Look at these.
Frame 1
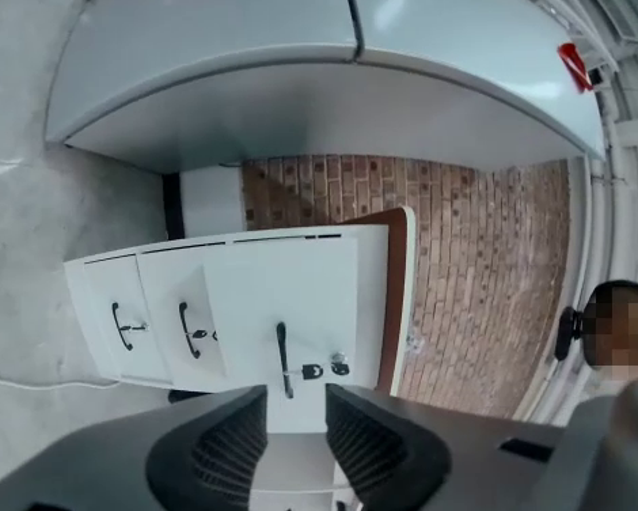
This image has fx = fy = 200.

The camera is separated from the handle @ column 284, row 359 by 21.0 centimetres.
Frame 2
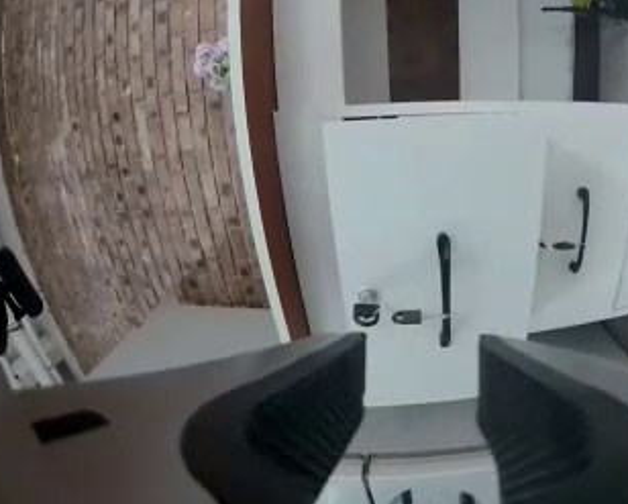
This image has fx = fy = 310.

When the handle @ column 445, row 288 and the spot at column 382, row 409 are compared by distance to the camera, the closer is the handle @ column 445, row 288.
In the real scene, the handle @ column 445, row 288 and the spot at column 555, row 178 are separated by 19.8 centimetres, point to point.
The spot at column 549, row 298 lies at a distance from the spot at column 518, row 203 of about 22.1 centimetres.
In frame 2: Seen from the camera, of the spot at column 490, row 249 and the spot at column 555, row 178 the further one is the spot at column 555, row 178.
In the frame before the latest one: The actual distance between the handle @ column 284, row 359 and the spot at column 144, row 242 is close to 76.6 centimetres.
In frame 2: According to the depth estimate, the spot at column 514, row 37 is 49.1 centimetres from the camera.
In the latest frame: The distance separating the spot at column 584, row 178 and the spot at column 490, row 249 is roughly 18.4 centimetres.
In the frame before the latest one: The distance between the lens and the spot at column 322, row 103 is 42.4 centimetres.
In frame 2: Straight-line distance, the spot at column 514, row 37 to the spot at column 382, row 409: 90.4 centimetres.
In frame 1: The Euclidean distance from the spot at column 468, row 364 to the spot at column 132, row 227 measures 184.4 centimetres.
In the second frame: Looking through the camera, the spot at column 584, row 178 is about 25.5 centimetres away.
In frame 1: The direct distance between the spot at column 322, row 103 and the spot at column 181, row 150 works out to 46.6 centimetres.
